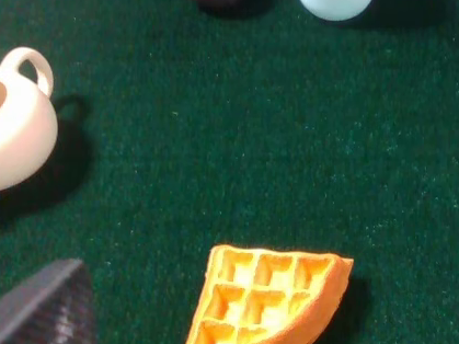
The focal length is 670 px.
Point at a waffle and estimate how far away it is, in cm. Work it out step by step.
Position in the image: (264, 312)
Edges: (198, 303), (318, 337)
Size in pixels = sqrt((318 - 198)^2 + (337 - 303)^2) = 125 px
Real size ≈ 6.9 cm
Distance from the camera = focal length * real size / size in pixels = 670 * 6.9 / 125 = 37.0 cm
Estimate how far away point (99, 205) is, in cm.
45.3
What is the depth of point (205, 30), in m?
0.56
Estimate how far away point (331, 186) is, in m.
0.46
